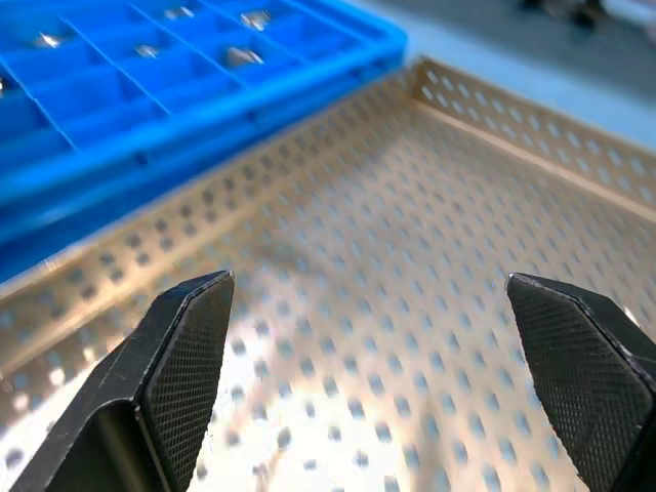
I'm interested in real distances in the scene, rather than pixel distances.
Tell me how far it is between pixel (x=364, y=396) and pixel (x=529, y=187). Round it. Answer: 0.20 m.
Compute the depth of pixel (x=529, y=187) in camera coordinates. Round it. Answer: 0.28 m.
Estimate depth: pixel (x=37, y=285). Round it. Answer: 0.17 m.
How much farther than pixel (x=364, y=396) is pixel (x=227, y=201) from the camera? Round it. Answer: 0.05 m.
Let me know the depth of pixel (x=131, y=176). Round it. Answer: 0.20 m.
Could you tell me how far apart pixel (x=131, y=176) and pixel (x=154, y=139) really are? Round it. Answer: 0.02 m.
